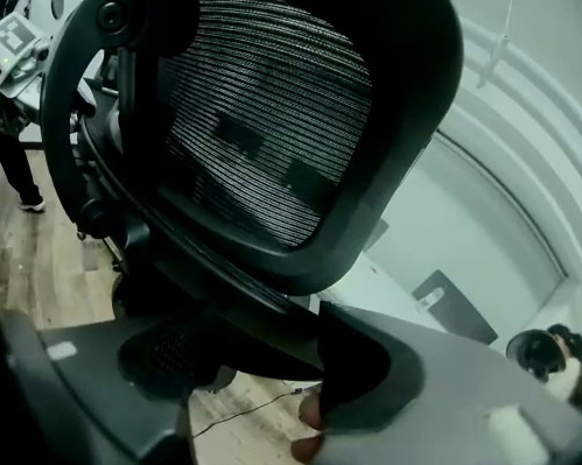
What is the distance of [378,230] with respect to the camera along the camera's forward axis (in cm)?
109.8

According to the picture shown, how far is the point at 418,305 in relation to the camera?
3.178 ft

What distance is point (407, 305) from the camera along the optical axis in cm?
91.4

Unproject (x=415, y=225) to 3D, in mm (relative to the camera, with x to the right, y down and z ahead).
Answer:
(924, -42, 1183)

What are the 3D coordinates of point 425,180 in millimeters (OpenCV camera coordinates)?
(980, -363, 1104)

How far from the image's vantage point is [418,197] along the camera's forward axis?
1.149m

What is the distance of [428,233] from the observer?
114.4cm

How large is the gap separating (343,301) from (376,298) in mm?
253

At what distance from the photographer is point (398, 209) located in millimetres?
1230

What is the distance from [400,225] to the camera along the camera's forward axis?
1.239 m

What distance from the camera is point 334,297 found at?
2.129 ft

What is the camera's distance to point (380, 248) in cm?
121.1

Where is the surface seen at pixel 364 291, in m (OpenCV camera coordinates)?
(0.343, 0.276, 0.784)
